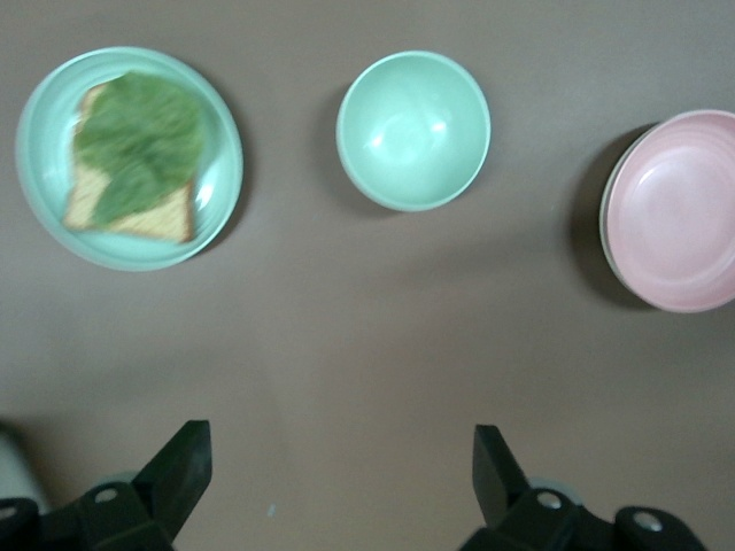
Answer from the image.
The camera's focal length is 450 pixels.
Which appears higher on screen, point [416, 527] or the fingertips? the fingertips
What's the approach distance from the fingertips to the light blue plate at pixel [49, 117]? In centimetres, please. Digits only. 26.2
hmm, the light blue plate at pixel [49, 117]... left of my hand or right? left
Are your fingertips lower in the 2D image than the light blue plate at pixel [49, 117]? yes
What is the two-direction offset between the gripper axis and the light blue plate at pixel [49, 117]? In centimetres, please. left: 28.8, then up: 19.1
